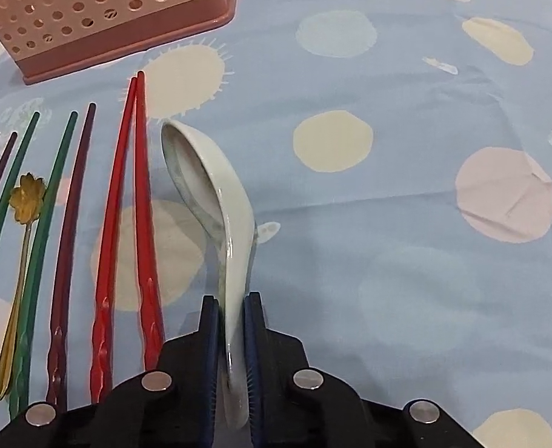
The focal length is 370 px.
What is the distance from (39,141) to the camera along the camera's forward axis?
20.1cm

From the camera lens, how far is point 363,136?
0.517 feet

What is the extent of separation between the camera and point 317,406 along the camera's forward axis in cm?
6.7

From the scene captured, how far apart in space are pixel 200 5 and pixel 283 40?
2.49 inches

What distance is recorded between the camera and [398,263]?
12.8 centimetres

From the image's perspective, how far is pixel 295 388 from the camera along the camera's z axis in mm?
71

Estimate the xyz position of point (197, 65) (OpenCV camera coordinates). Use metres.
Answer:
(-0.045, -0.093, 0.203)

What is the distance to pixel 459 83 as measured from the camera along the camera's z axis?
0.538ft

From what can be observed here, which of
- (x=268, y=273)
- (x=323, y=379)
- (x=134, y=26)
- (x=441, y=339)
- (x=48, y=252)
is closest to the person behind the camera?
(x=323, y=379)

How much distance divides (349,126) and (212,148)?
0.062m

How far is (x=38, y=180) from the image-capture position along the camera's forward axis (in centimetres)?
17.1

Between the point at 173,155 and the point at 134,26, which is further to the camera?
the point at 134,26

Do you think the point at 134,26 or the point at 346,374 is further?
the point at 134,26

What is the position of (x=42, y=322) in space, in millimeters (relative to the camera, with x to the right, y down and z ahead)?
(-102, 45, 138)

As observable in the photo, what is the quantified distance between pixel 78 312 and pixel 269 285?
0.082 m

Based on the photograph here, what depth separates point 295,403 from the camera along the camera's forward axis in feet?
0.229

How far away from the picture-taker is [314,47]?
19.3 centimetres

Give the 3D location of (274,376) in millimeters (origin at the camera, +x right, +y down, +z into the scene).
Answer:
(0, 33, 77)

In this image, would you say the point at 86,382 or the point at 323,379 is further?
the point at 86,382

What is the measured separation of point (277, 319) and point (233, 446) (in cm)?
4.6

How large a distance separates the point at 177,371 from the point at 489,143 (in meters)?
0.151

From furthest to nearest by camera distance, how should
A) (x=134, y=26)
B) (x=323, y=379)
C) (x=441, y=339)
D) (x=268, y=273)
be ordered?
(x=134, y=26)
(x=268, y=273)
(x=441, y=339)
(x=323, y=379)
